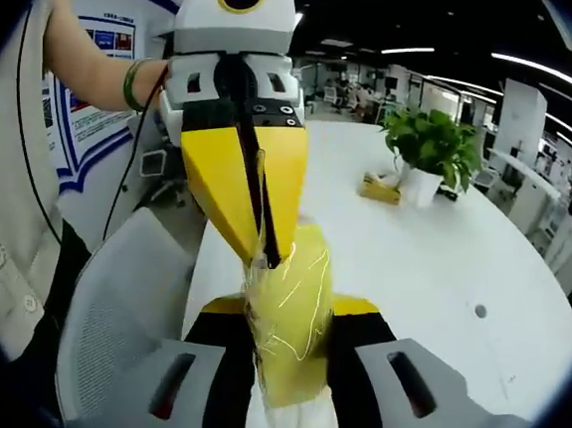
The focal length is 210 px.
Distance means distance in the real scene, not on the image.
Q: How far apart, point to point, are point (287, 217) and point (166, 166)?
A: 194.9 centimetres.
Q: How far apart, point to point, are point (128, 287) and point (419, 264)?
A: 58.5 centimetres.
Q: How far apart, point to point, are point (239, 171) and point (404, 70)?
A: 640.1 centimetres.
Q: Tell me if point (239, 171) is nearer to the camera than 20 centimetres. True or false?
A: True.
